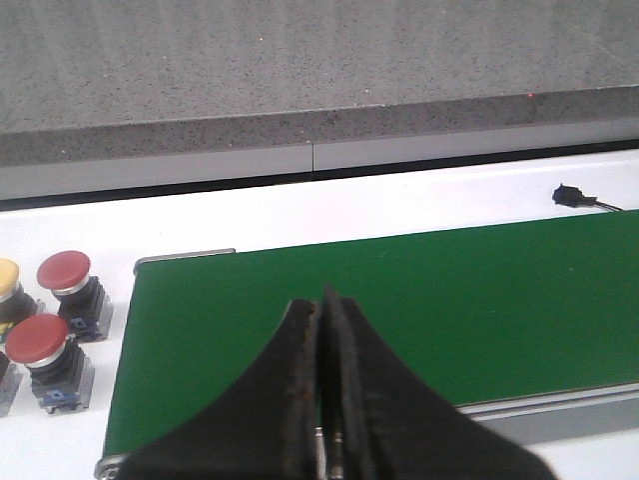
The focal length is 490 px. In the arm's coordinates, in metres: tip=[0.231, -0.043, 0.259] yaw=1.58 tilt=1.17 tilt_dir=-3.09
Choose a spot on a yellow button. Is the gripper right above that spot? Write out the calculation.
Yellow button: at (10, 270)
Going straight down, the gripper lands: below the image
Error right in the image ≈ -0.244 m
Error up in the image ≈ 0.185 m
Image right, in the arm's axes = (cos(yaw), sin(yaw)) = (cos(1.58), sin(1.58)) = (-0.009, 1.000)
Image up, in the arm's axes = (-sin(yaw), cos(yaw)) = (-1.000, -0.009)
Move = error right · image right + error up · image up = -0.244 · (-0.009, 1.000) + 0.185 · (-1.000, -0.009) = (-0.183, -0.246) m
Target = tip + move = (0.231, -0.043) + (-0.183, -0.246) = (0.048, -0.289) m
Distance to move = √((-0.183)² + (-0.246)²) = 0.307 m
Lined up (within 0.02 m)? 0.307 ≥ 0.02, so no
